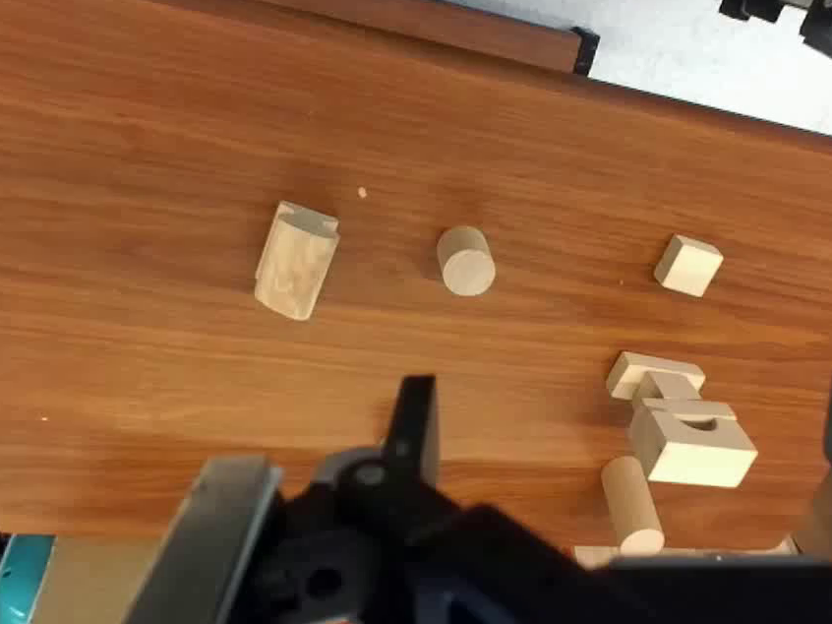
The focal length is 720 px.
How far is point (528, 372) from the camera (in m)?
0.470
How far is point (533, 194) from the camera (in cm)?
40.2
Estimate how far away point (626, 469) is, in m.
0.524
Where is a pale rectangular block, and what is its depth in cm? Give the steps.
Location: (691, 260)
Edges: (676, 289), (700, 241)
Size in pixels = sqrt((700 - 676)**2 + (289 - 241)**2) = 54 px
Physical size ~ 3.2 cm
Depth = focal length * physical size / size in pixels = 720 * 3.2 / 54 = 42.7 cm
